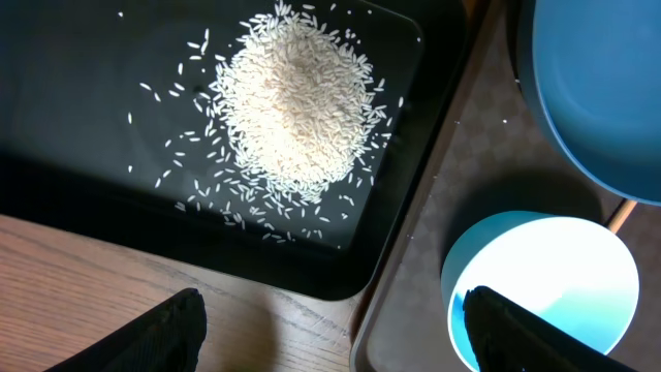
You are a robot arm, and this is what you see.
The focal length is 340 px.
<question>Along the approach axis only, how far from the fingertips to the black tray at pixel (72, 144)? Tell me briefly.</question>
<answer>Roughly 12.9 centimetres.</answer>
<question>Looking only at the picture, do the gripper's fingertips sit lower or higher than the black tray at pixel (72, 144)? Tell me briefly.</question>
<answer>In the picture, the gripper's fingertips appear lower than the black tray at pixel (72, 144).</answer>
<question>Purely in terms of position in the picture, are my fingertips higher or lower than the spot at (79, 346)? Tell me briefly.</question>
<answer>The fingertips are higher in the picture.</answer>
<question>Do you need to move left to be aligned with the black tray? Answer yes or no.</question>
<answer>yes</answer>
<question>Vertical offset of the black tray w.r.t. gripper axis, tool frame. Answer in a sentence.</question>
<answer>The black tray is 0.4 centimetres up.</answer>
